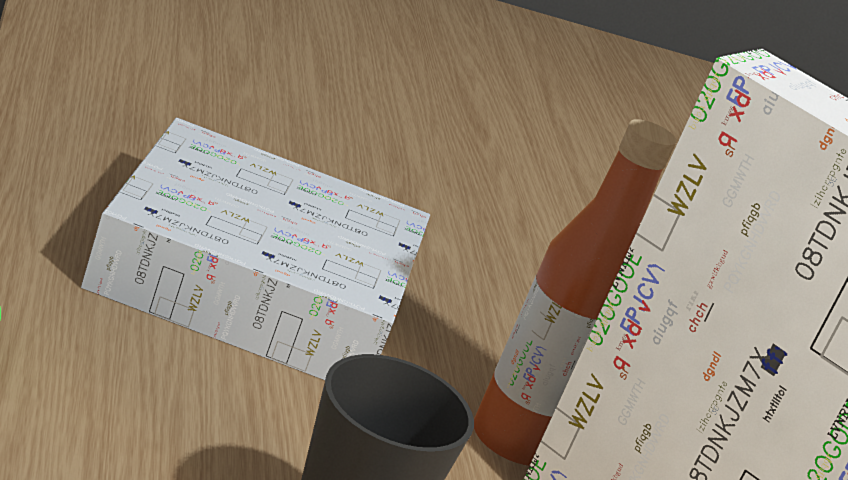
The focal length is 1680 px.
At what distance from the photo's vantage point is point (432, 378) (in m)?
0.91

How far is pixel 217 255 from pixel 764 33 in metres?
1.02

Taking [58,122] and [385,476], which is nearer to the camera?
[385,476]

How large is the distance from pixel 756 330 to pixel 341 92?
64.6 cm

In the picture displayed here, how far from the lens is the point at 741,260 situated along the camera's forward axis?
3.011 ft

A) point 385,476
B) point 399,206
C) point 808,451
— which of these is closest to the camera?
point 385,476

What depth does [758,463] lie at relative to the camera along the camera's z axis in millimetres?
934

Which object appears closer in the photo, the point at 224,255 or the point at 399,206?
the point at 224,255

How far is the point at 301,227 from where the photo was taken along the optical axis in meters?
1.12

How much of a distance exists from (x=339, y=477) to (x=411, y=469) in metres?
0.04

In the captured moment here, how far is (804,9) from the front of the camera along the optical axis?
74.42 inches

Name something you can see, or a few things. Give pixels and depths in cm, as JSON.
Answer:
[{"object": "bottle", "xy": [569, 298], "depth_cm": 101.9}]

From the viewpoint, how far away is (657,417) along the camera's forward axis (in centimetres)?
96.9

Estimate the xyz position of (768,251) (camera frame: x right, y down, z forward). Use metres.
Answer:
(0.186, 0.006, 0.907)

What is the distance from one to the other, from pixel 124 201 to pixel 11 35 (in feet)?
1.16

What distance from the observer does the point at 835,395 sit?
0.90 metres

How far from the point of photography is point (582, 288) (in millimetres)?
1013

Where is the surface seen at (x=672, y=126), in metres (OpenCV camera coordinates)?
(0.250, -0.114, 1.691)
